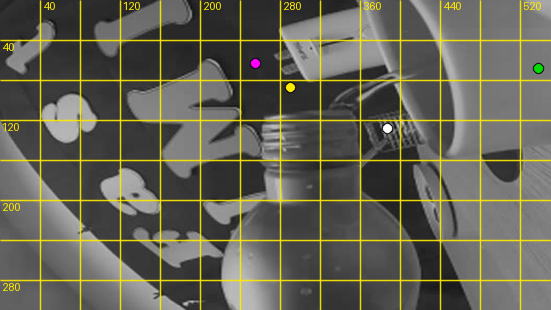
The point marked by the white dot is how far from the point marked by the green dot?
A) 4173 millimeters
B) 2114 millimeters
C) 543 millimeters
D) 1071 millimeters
C)

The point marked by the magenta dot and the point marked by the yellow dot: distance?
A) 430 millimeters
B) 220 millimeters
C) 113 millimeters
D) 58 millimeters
C)

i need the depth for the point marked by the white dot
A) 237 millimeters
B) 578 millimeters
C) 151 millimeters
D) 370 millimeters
B)

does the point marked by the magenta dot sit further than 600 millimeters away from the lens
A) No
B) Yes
B)

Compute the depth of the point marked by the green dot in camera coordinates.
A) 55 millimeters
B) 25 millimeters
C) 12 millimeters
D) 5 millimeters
A)

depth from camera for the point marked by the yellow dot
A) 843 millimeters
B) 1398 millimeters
A)

